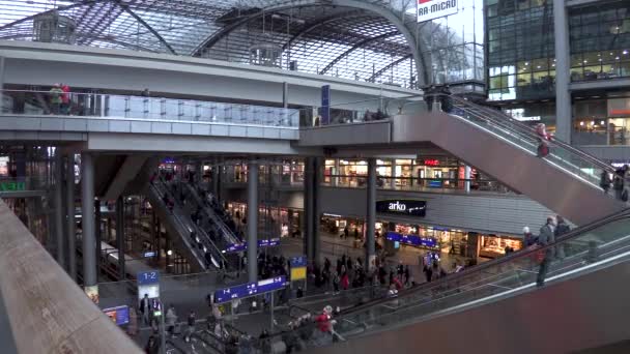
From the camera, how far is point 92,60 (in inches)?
876

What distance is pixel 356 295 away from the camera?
65.0 feet

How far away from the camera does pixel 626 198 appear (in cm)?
986

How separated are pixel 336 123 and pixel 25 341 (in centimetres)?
1724

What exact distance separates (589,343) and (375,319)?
193 inches

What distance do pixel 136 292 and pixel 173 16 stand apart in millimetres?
36704

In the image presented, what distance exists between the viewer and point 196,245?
24.5 meters

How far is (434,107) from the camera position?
47.0ft

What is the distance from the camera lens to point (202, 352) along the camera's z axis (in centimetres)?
1416

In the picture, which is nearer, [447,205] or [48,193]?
[48,193]

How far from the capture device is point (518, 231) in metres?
25.5

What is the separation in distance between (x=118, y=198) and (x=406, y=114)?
19.2 metres

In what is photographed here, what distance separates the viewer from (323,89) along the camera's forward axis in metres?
21.2

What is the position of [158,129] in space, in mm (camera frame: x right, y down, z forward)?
(-5221, -1568, 16719)

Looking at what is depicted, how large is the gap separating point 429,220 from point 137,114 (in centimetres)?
1855

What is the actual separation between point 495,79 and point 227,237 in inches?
954

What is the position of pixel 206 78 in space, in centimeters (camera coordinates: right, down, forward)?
(-576, -526, 2673)

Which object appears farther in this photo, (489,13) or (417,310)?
(489,13)

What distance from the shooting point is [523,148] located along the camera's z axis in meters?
11.7

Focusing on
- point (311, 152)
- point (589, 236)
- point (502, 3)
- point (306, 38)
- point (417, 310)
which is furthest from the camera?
point (306, 38)

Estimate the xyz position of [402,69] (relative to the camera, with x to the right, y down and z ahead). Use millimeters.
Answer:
(13695, -16774, 78625)

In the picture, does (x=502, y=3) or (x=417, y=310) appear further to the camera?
(x=502, y=3)

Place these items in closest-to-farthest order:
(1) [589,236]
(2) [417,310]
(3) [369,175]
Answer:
(1) [589,236] < (2) [417,310] < (3) [369,175]
